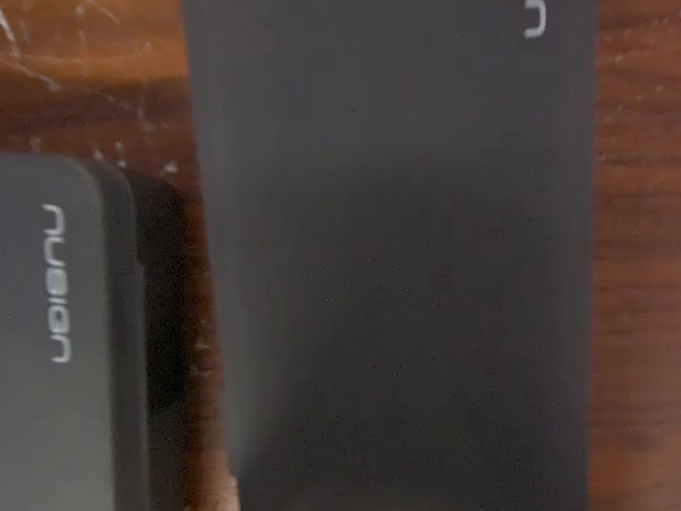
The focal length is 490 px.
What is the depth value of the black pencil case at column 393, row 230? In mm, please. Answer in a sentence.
I'd estimate 91 mm.
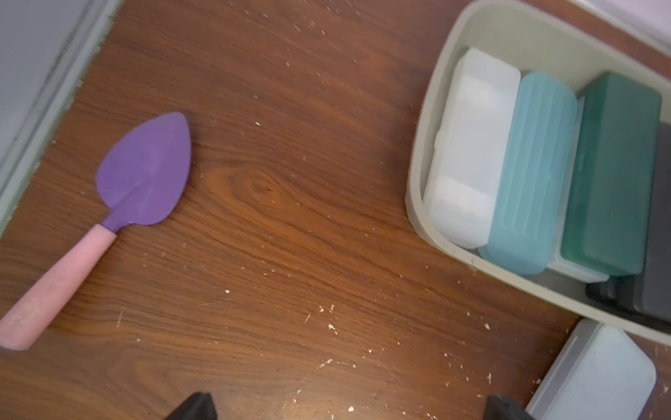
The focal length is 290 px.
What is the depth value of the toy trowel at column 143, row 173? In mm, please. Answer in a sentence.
I'd estimate 280 mm.
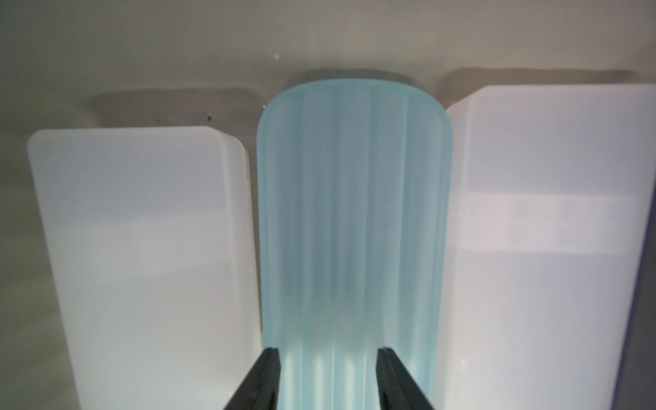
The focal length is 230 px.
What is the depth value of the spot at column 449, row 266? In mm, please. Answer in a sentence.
I'd estimate 98 mm.
